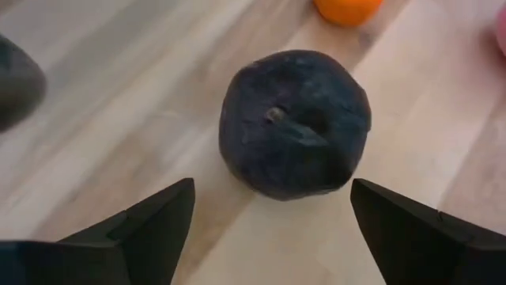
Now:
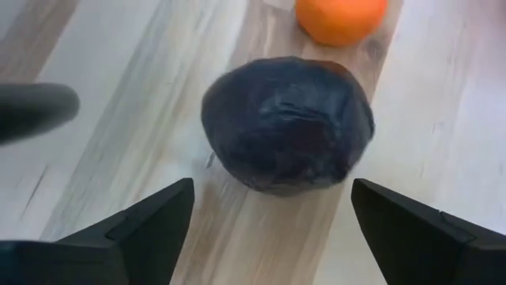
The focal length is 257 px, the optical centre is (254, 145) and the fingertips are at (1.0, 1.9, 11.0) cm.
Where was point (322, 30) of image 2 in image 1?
[328, 6]
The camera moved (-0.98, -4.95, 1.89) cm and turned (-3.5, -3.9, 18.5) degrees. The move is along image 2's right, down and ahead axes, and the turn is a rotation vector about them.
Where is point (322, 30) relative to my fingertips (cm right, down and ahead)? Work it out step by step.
Same point in image 1: (328, 6)
Lens distortion: small
Corrected for the turn = (328, 6) rotated by (3.5, 3.9, -18.5) degrees = (297, -38)
Disparity in y = -38 - 30 = -68 px
Pixels from centre = -38 - 145 = -183 px
Depth = (focal length * move down - pixels from centre * move ahead) / disparity = (257 * (-4.95) - (-183) * 1.89) / (-68) = (-1272.15 - (-345.87)) / (-68) = -926.28 / (-68) = 13.6 cm
Right of the camera = (x - centre x) * depth / focal length = (322 - 254) * 13.6 / 257 = 3.6 cm
Down from the camera = (y - centre y) * depth / focal length = (30 - 145) * 13.6 / 257 = -6.1 cm
From the fingertips = (right, down, depth) - fingertips = (3.6, -6.1, 13.6) - (1.0, 1.9, 11.0) = (2.6, -8.0, 2.6) cm
Would the fingertips close on that exact spot? no
